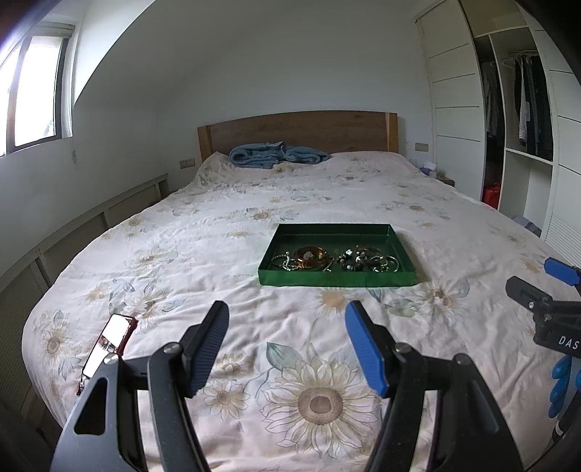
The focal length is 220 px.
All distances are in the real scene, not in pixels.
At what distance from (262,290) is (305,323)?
11.6 centimetres

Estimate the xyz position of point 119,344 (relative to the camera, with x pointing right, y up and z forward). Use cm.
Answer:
(-30.5, -18.1, 28.9)

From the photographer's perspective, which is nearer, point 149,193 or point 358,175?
point 358,175

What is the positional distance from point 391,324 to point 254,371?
212 mm

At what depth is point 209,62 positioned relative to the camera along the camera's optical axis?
151.4 cm

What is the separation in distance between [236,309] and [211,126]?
1.949 meters

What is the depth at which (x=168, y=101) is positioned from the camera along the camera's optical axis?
165.6 cm

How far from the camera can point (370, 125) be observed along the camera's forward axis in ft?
5.659

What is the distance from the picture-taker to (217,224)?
0.733 meters

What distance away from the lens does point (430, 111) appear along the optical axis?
1637mm

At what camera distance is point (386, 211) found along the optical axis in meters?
0.711

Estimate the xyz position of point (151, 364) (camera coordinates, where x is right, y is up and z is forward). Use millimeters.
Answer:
(-49, -43, 61)

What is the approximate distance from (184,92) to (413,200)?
216.7 centimetres

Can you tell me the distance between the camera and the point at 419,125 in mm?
1732

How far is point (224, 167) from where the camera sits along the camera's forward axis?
1577 mm

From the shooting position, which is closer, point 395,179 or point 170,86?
point 395,179

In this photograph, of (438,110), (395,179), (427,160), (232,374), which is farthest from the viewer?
(427,160)

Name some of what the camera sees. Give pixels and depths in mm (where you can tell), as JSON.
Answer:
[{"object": "open wardrobe", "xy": [523, 109]}, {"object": "phone", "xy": [109, 339], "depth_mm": 293}, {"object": "crumpled blue blanket", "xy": [276, 154], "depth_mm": 1575}, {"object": "floral bedspread", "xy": [203, 232], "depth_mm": 684}, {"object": "green tray", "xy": [336, 277], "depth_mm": 391}, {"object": "wooden headboard", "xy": [298, 132], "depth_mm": 1781}]
